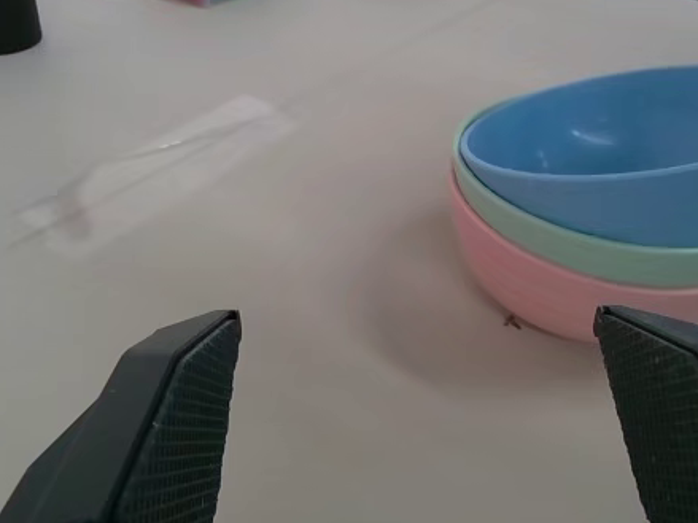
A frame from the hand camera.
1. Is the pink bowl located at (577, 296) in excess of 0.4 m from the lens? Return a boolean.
False
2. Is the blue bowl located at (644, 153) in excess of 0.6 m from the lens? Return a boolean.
False
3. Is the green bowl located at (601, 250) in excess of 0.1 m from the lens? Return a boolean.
True
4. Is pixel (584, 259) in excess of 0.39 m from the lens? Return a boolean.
False
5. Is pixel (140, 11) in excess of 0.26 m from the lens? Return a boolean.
True
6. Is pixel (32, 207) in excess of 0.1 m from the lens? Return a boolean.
True
